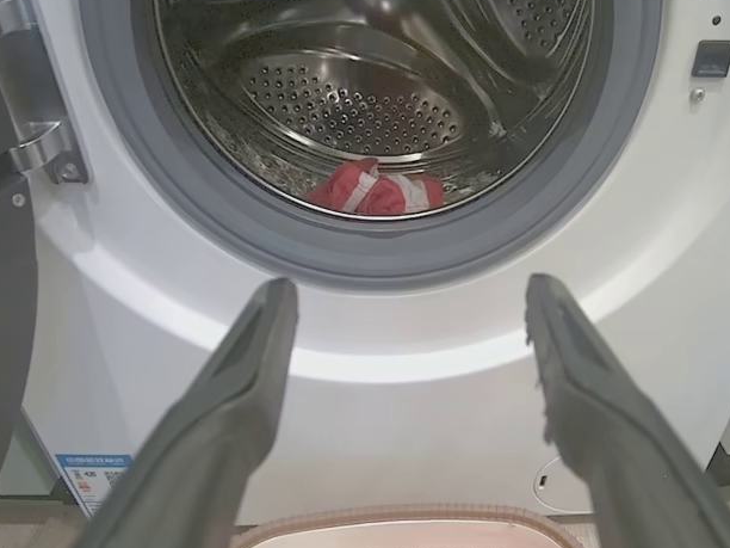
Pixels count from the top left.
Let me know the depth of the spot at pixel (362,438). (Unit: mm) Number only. 518
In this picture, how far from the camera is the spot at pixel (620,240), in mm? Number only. 402
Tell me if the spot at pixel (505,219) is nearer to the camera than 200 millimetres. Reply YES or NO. NO.
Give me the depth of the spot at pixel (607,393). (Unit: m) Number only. 0.076
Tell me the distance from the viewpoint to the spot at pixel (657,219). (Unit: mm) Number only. 387
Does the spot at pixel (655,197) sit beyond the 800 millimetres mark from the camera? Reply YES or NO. NO.
